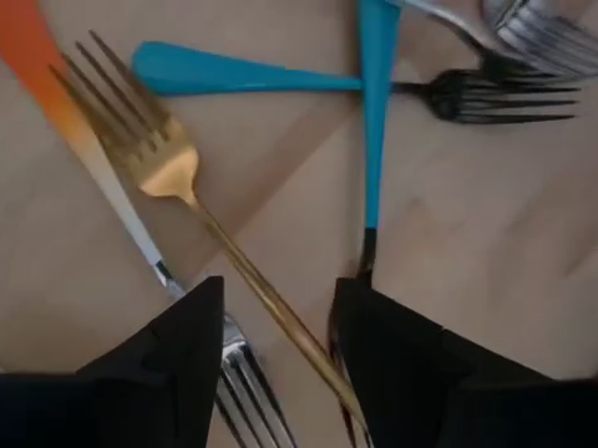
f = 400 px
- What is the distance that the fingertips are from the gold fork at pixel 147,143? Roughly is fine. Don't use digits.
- eight centimetres
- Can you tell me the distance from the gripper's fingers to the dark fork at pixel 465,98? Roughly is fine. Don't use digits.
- thirteen centimetres
